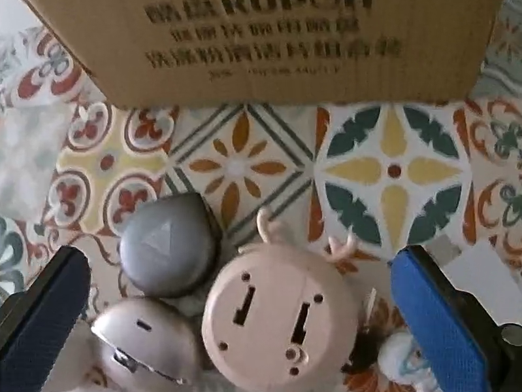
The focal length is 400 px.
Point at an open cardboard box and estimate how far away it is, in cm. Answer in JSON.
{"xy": [266, 4], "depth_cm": 16.4}
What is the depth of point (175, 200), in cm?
20.4
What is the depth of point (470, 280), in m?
0.154
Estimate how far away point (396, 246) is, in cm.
18.9
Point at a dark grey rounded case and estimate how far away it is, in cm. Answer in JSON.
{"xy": [164, 247], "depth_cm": 19.1}
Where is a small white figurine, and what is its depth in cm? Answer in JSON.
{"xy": [406, 364], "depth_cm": 14.0}
